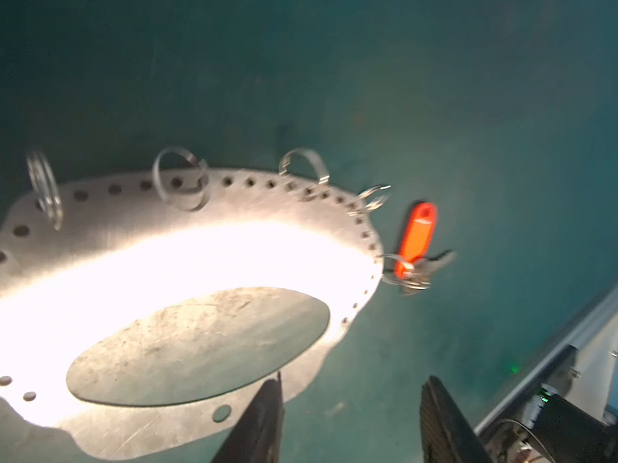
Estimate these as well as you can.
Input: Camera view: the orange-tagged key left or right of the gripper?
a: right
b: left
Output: a
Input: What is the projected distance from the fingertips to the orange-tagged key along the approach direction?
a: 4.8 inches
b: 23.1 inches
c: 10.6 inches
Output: a
